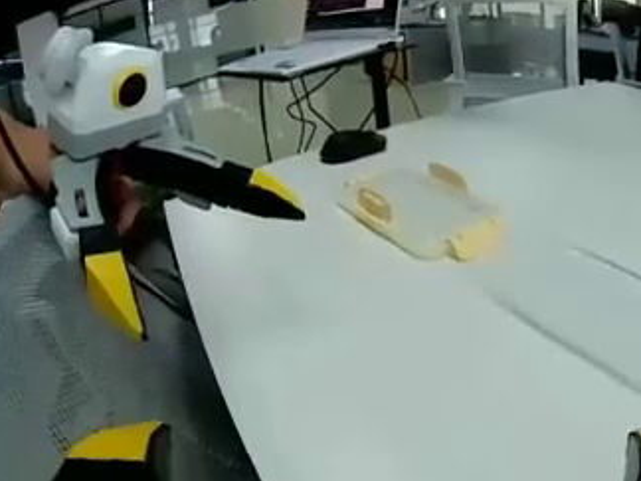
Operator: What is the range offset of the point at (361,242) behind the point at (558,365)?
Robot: 0.174 meters
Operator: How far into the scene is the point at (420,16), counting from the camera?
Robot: 4.762 meters
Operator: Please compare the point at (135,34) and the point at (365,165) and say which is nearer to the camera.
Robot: the point at (365,165)
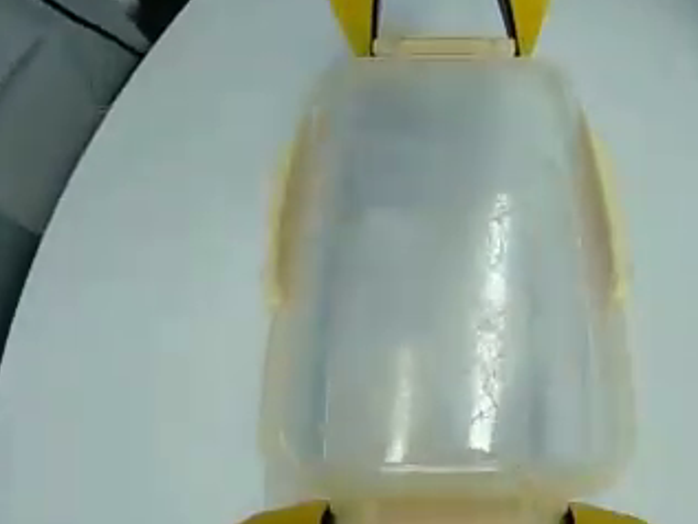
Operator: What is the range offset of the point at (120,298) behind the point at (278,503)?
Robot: 0.057 meters
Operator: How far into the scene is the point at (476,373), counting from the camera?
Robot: 0.181 meters
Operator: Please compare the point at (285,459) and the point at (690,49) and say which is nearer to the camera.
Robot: the point at (285,459)
